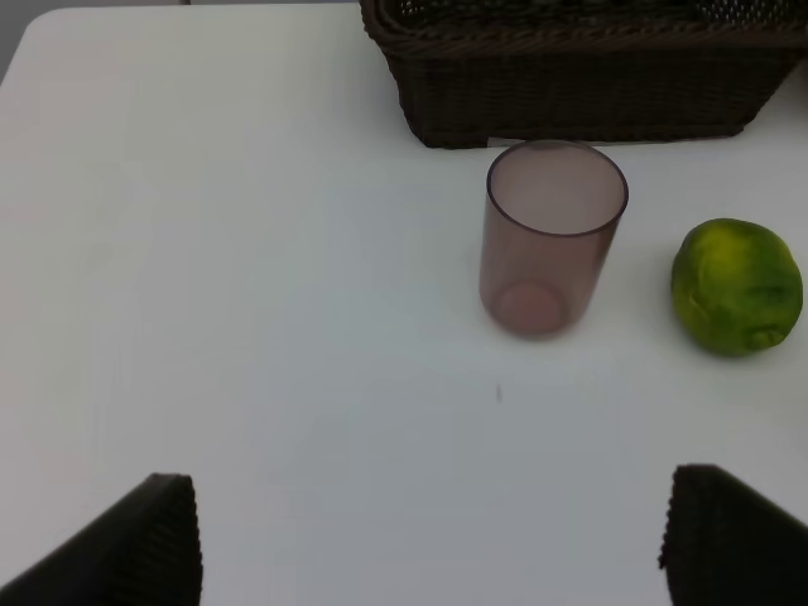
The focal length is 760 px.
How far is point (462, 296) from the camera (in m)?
0.459
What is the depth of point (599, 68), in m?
0.469
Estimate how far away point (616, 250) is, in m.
0.482
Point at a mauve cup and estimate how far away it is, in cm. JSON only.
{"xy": [552, 241], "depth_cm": 35.8}
